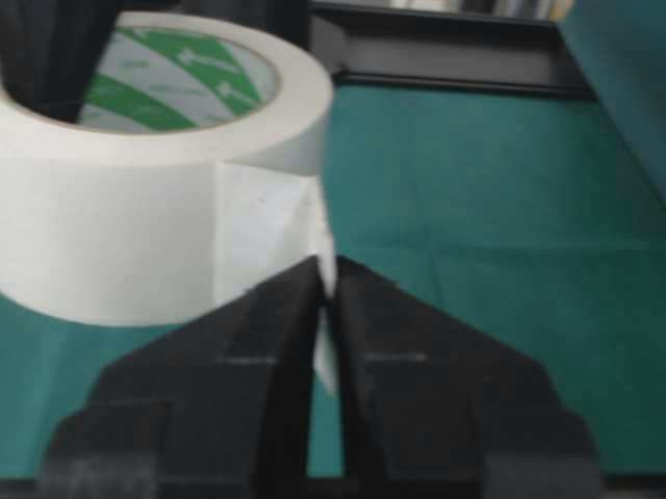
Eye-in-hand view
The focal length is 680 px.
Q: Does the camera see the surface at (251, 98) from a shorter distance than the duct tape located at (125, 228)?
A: no
